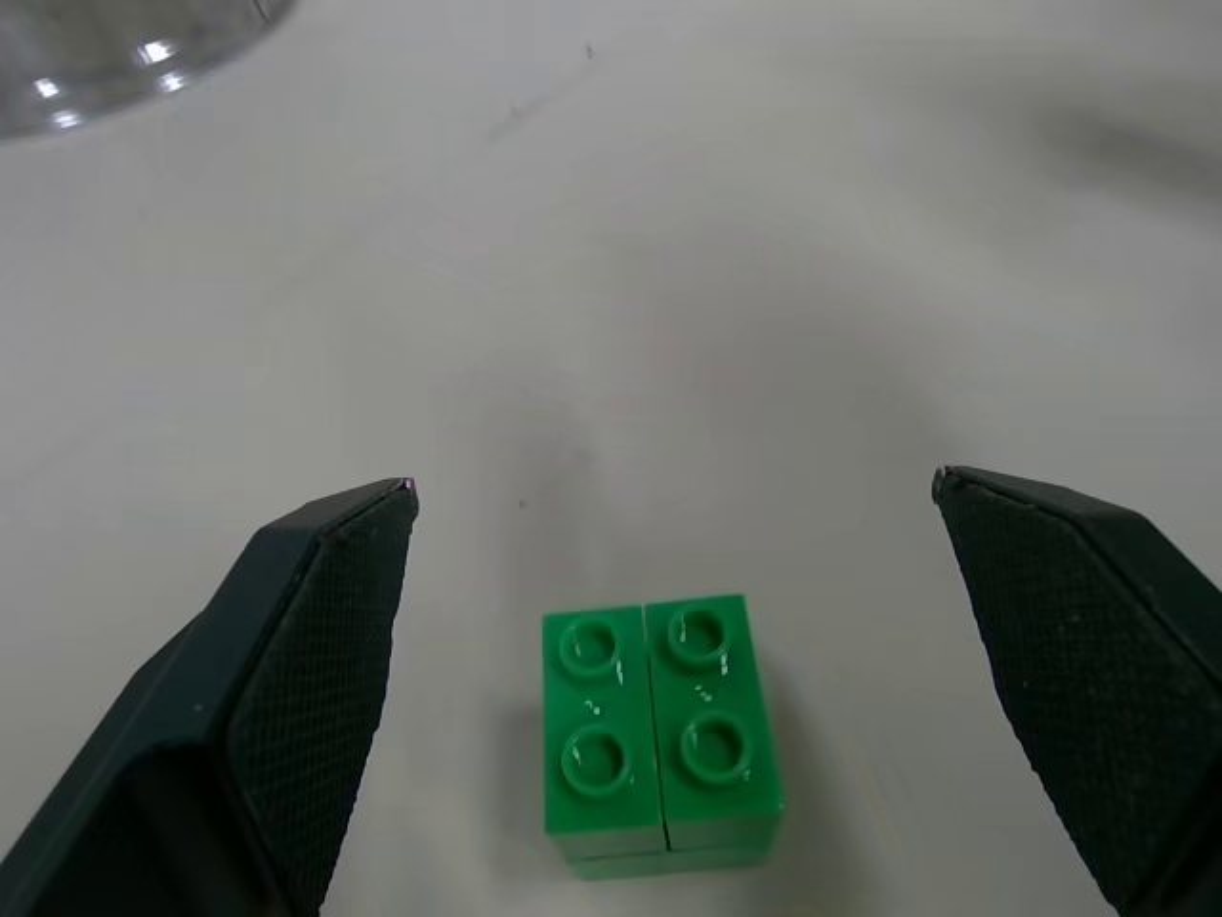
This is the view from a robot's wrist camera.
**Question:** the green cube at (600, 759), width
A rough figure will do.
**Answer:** 16 mm

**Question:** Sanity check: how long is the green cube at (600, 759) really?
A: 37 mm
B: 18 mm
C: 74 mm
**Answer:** A

